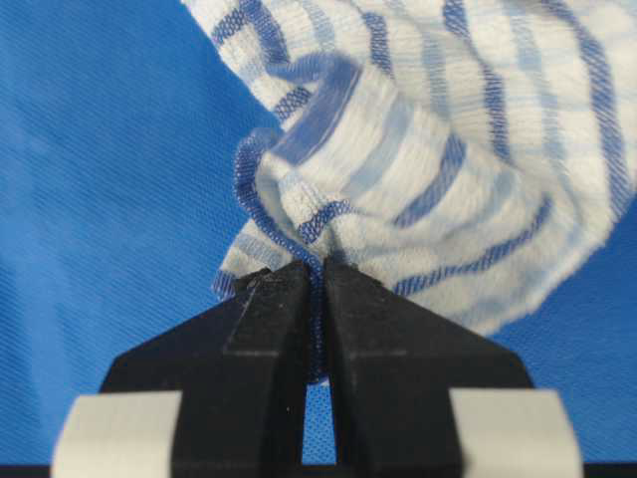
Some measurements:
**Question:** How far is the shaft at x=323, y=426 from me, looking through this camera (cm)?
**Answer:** Not visible

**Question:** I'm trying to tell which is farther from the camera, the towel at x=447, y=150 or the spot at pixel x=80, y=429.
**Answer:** The towel at x=447, y=150

